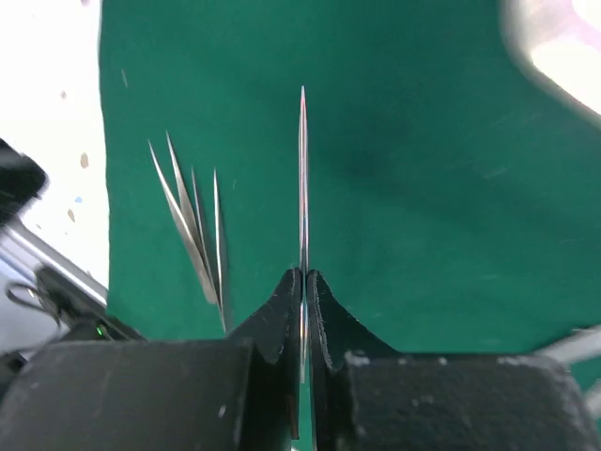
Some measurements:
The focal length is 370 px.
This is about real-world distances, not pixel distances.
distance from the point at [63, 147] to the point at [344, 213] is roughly 23 centimetres
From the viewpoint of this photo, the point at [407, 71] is 15 centimetres away.
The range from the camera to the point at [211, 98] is 20 centimetres.
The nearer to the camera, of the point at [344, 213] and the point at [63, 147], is the point at [344, 213].
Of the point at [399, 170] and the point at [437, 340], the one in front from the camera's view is the point at [399, 170].
